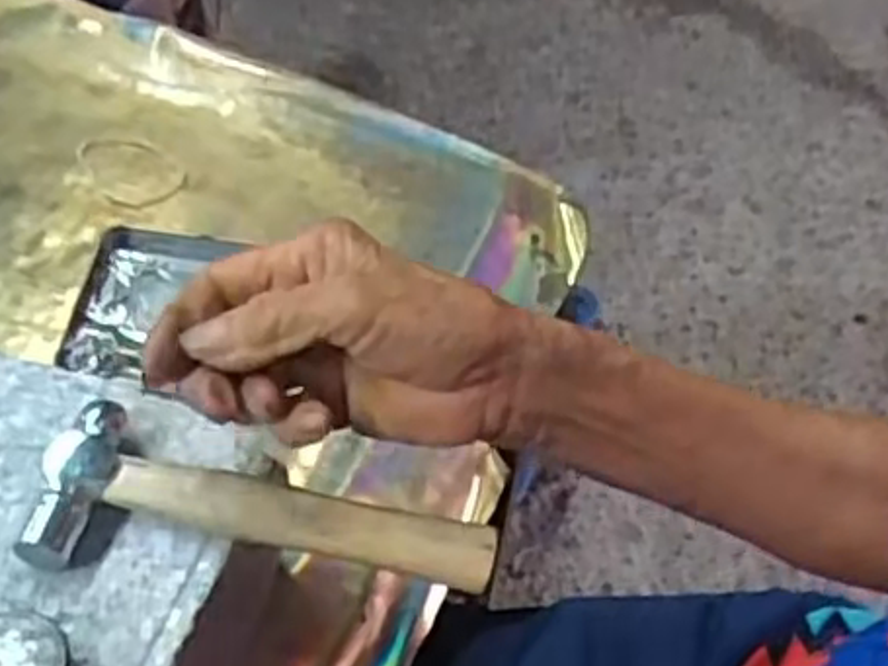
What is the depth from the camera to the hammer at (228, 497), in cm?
39.0
